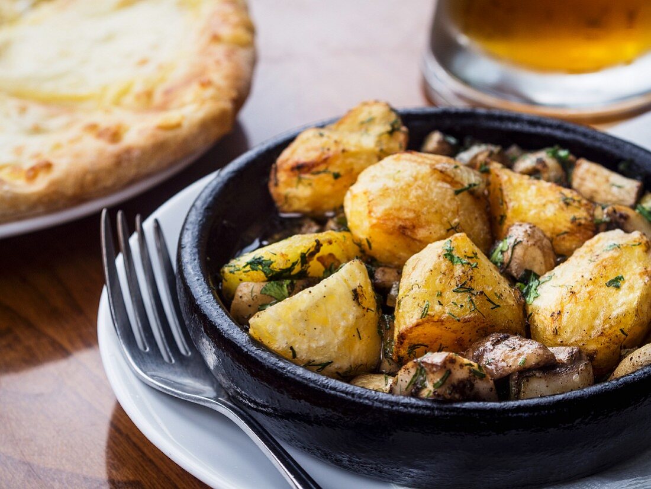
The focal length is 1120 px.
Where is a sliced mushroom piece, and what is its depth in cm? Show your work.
Location: (444, 379)
Edge pixels: (396, 375), (493, 384)
Size in pixels = sqrt((493 - 396)^2 + (384 - 375)^2) = 97 px
Actual size: about 2.5 cm
Distance from the camera = focal length * actual size / size in pixels = 1120 * 2.5 / 97 = 28.9 cm
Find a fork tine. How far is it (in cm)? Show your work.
Location: (155, 297)
Edge pixels: (135, 216), (170, 363)
Size in pixels = sqrt((170 - 135)^2 + (363 - 216)^2) = 151 px
Actual size: about 4.9 cm
Distance from the camera = focal length * actual size / size in pixels = 1120 * 4.9 / 151 = 36.3 cm
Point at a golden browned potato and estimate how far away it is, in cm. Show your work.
Location: (415, 205)
Edge pixels: (346, 214), (484, 197)
Size in pixels = sqrt((484 - 346)^2 + (214 - 197)^2) = 139 px
Actual size: about 4.3 cm
Distance from the camera = focal length * actual size / size in pixels = 1120 * 4.3 / 139 = 34.6 cm
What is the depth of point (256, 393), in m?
0.313
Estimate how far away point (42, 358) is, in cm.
40.5
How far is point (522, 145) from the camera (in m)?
0.408
